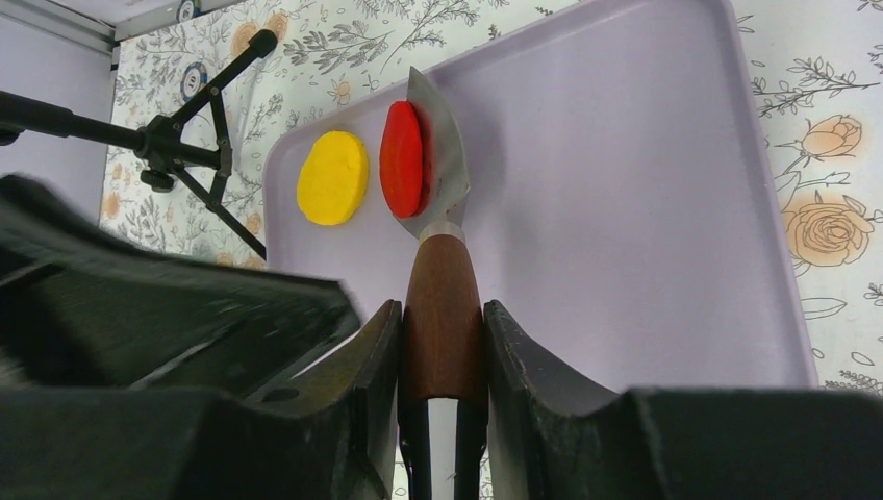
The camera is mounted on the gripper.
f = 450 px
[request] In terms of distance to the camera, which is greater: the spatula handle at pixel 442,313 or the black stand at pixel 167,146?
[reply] The black stand.
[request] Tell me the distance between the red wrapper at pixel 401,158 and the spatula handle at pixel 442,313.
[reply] 13.1 cm.
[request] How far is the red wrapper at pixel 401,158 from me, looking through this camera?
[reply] 23.8 cm.
